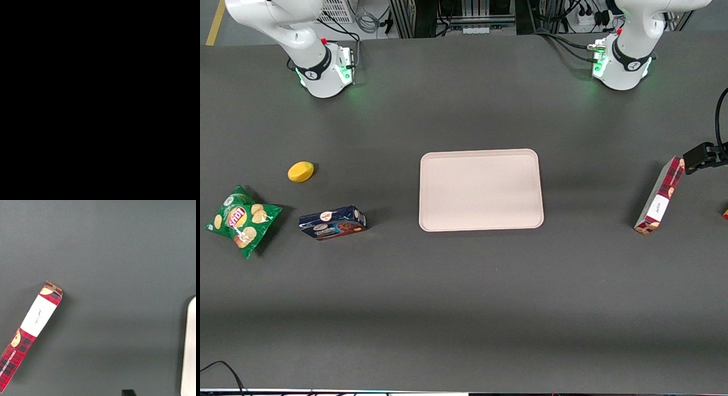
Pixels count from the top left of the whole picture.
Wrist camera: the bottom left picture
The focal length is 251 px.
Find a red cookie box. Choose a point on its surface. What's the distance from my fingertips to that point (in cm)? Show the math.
Where the fingertips would meet: pixel (46, 391), depth ≈ 16.3 cm
Red cookie box: pixel (24, 337), depth ≈ 46.8 cm
Ahead = object depth − fingertip depth = 46.8 − 16.3 = 30.5 cm
Right of the fingertips ≈ -6.3 cm
Down from the fingertips ≈ -0.4 cm
Total distance = √(ahead² + right² + down²) = √(30.5² + (-6.3)² + (-0.4)²) = 31.1 cm
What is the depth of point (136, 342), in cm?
55.9
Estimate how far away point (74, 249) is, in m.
0.52
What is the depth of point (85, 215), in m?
0.51
